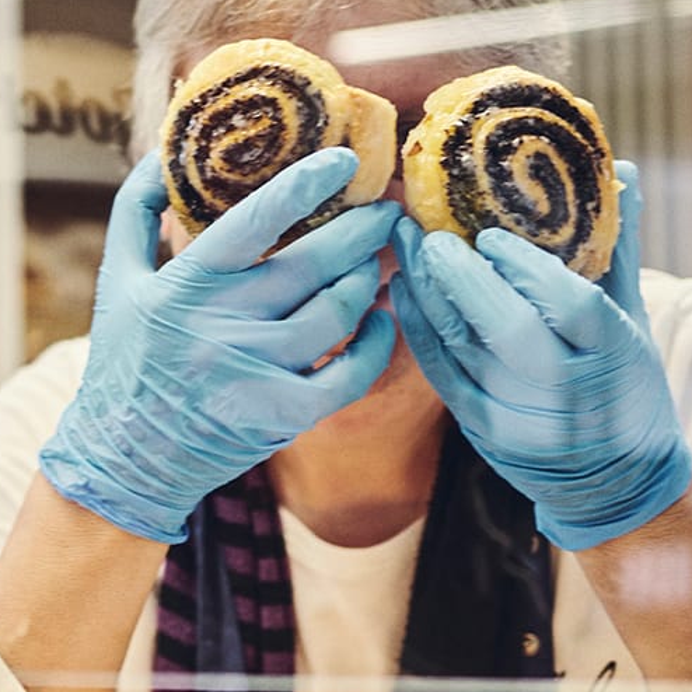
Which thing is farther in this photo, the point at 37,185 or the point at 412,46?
the point at 37,185

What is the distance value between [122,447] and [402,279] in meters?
0.17

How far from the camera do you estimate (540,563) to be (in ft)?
2.68

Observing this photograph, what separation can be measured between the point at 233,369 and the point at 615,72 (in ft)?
0.83

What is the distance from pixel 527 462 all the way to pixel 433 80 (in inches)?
7.7

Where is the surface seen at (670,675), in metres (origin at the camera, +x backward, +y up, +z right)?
(-0.78, -0.17, 0.17)

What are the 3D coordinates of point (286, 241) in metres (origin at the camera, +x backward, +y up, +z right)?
(-0.72, 0.05, -0.03)

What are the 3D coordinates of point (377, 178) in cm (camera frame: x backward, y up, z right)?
(-70, 8, 1)

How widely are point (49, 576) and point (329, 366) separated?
204 millimetres

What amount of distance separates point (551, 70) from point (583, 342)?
0.47 ft

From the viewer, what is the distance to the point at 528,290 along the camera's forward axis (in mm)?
696

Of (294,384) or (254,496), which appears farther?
(254,496)

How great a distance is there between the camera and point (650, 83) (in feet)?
2.60

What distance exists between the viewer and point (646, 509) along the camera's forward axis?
76 cm

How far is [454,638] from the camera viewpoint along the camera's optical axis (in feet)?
2.73

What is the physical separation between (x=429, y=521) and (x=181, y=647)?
164 mm

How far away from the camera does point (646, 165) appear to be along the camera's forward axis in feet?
2.57

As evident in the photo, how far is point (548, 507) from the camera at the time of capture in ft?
2.50

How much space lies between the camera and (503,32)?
0.75m

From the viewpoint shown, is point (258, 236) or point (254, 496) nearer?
point (258, 236)

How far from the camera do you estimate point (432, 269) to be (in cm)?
70
